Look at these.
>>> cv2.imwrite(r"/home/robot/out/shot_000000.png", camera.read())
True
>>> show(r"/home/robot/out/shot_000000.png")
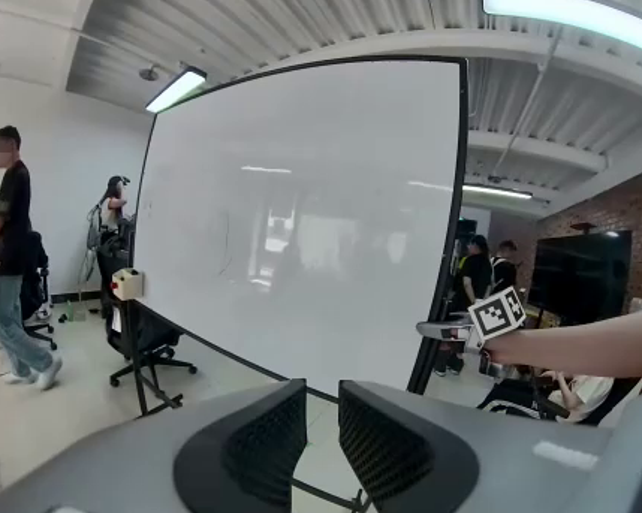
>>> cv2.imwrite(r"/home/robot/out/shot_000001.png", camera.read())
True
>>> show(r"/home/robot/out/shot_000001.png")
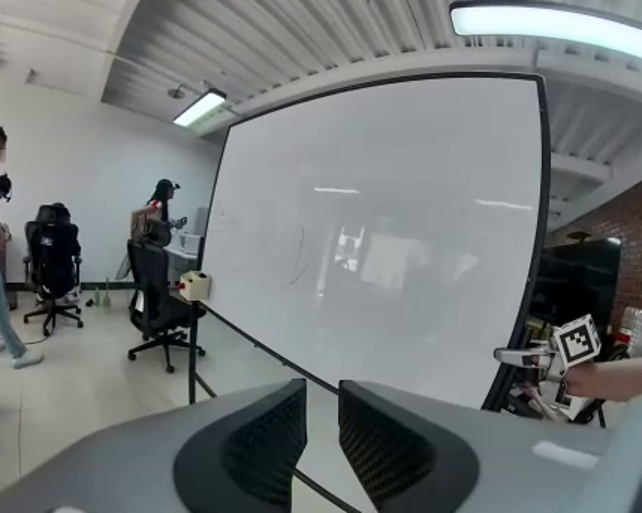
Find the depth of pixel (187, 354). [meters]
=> The camera is 1.758 m from pixel (187, 354).
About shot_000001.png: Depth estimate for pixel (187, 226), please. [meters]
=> Pixel (187, 226) sits about 3.494 m away.
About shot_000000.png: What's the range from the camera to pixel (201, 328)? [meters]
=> Depth: 0.686 m.
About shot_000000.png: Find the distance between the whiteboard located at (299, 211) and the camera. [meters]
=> It's roughly 0.542 m from the lens.
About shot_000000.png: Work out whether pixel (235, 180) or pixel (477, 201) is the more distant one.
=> Pixel (477, 201) is further away.
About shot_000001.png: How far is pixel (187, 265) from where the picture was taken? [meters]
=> Looks like 3.242 m.
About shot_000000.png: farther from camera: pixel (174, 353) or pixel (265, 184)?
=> That would be pixel (174, 353).
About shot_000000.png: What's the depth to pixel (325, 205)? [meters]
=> 0.518 m.
